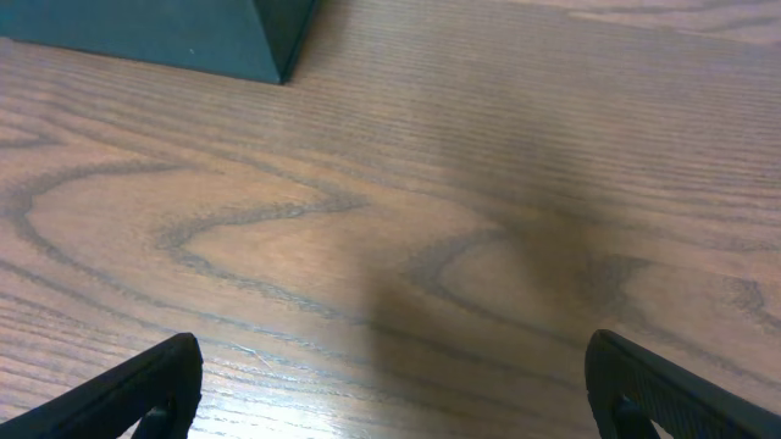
The depth at the box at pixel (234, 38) is 22.6 centimeters.
With respect to the gripper tips, the lateral displacement of the box is 8.8 centimeters to the left.
To be aimed dead at the box, I should move in my camera view up.
